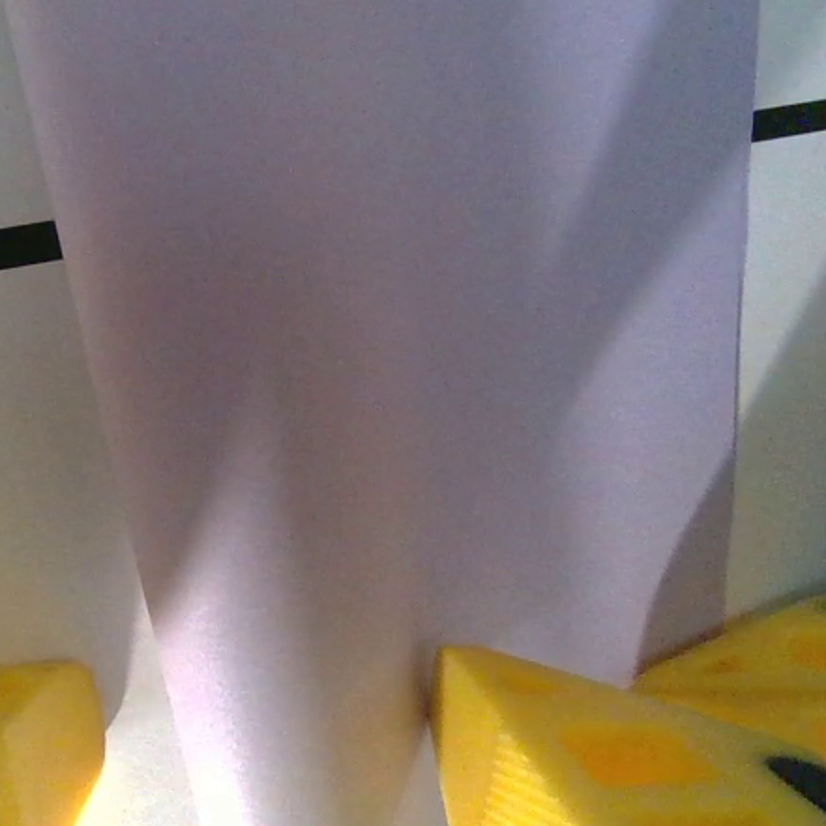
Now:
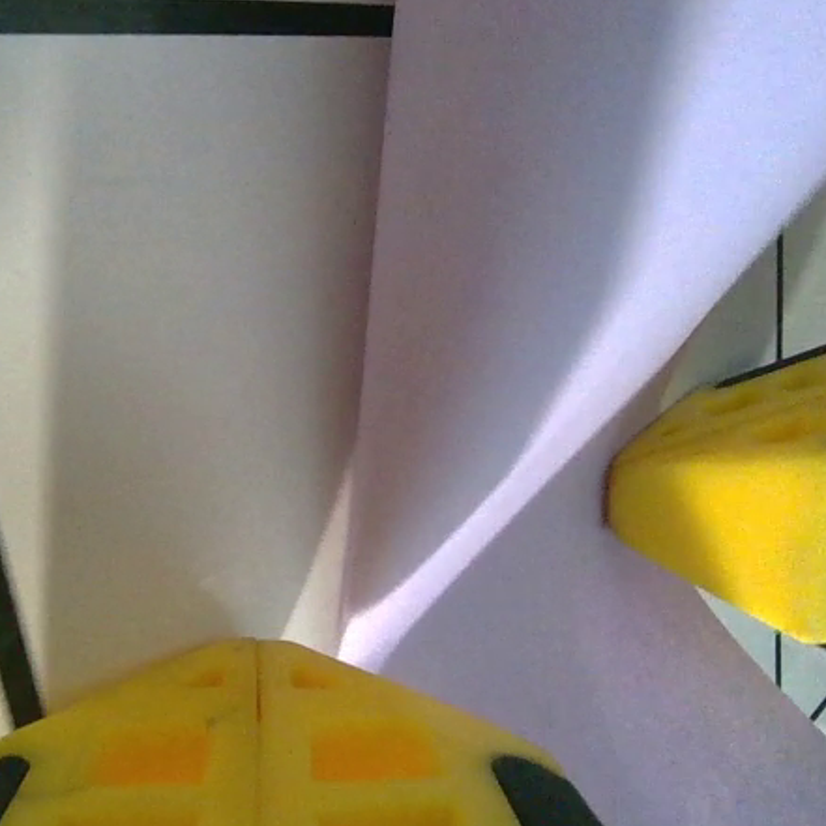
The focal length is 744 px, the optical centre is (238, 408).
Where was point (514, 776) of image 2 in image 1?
on the gripper
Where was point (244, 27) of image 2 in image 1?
[20, 256]
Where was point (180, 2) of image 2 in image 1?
out of view
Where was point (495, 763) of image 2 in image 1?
on the gripper
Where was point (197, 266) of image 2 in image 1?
out of view
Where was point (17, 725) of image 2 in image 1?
on the gripper
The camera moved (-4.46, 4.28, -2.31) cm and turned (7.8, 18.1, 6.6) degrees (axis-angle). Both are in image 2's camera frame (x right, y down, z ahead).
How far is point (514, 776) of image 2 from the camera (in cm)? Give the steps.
In image 1: it moves with the camera, so can't triangulate
Depth ≈ 6.2 cm
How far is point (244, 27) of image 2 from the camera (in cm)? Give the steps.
In image 1: (20, 256)
Lens distortion: small
With the camera's turn undone = (20, 256) rotated by (-7.8, -18.1, -6.6) degrees = (-278, 388)
Parallax in x = -278 − 244 = -522 px
Pixels from centre = -278 − 238 = -516 px
Depth = (focal length × move right − pixels from centre × move ahead) / parallax = (744 × (-4.46) − (-516) × (-2.31)) / (-522) = (-3318.24 − 1191.96) / (-522) = -4510.2 / (-522) = 8.6 cm
